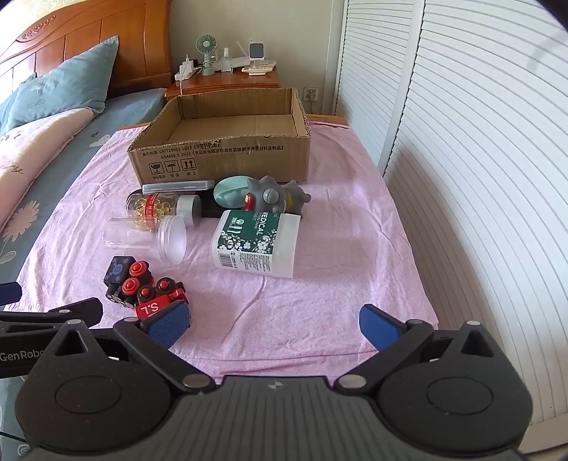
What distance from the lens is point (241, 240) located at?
257mm

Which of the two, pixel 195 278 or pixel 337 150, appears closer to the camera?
pixel 195 278

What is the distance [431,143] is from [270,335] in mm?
539

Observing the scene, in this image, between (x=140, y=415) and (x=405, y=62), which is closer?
(x=140, y=415)

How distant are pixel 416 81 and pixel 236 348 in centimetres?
67.9

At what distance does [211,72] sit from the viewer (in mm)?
1039

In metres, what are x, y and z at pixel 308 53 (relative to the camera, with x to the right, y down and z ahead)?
(0.177, -1.009, 1.135)

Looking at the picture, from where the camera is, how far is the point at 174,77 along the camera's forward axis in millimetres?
1042

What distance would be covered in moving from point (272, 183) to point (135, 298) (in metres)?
0.195

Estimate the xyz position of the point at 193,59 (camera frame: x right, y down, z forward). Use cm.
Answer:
(-41.3, -93.6, 106.0)

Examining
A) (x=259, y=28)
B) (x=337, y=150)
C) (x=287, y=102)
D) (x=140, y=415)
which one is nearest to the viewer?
(x=140, y=415)

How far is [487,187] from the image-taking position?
338mm

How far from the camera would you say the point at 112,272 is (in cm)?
24.6

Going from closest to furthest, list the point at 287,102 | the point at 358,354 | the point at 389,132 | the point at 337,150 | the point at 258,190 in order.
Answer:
the point at 358,354 → the point at 258,190 → the point at 337,150 → the point at 287,102 → the point at 389,132

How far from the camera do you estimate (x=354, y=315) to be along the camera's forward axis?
25.0 cm

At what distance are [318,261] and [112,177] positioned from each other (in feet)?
1.272

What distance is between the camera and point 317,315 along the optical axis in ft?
0.820

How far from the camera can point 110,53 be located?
0.810 meters

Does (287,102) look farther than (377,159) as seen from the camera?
No

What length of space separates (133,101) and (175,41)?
0.441m

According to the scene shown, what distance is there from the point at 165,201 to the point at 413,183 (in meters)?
0.577

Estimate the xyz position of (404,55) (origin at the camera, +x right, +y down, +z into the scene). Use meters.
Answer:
(0.373, -0.540, 0.549)

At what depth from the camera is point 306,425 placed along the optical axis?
43mm
